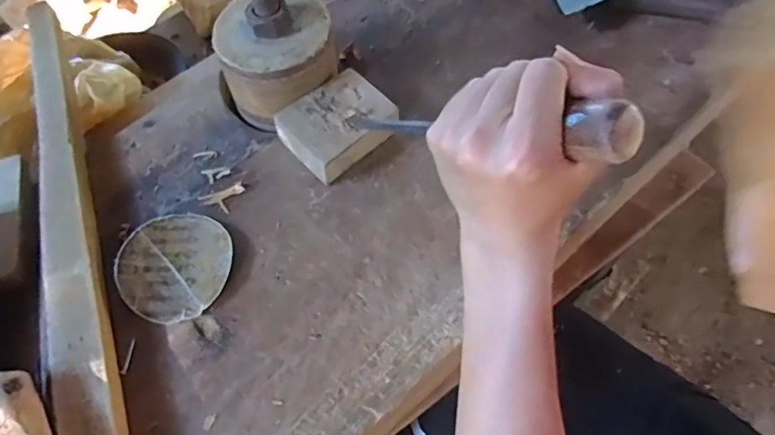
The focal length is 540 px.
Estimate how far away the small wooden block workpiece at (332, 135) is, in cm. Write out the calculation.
Edges: (294, 156), (378, 90)
True size: about 9.1 cm
Size in the image = sqrt((378 - 294)^2 + (156 - 90)^2) = 107 px
Distance from the camera = focal length * true size / size in the image = 540 * 9.1 / 107 = 45.9 cm
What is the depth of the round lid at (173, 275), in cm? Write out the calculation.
Edges: (113, 269), (231, 269)
True size: about 9.3 cm
Size in the image = 231 - 113 = 118 px
Distance from the camera = focal length * true size / size in the image = 540 * 9.3 / 118 = 42.6 cm
